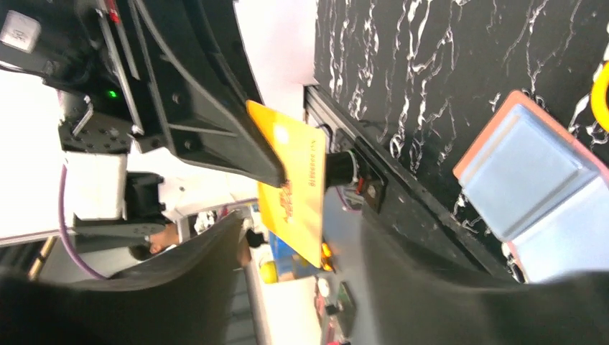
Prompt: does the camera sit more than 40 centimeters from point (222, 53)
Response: No.

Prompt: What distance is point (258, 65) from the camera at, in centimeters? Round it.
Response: About 72 centimeters from the camera.

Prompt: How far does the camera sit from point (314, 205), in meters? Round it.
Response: 0.16 meters.

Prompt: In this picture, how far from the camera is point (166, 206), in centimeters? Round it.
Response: I'd estimate 47 centimeters.

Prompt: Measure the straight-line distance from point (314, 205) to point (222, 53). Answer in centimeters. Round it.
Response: It comes to 10 centimeters.

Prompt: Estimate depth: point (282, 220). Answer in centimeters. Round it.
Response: It's about 18 centimeters away.

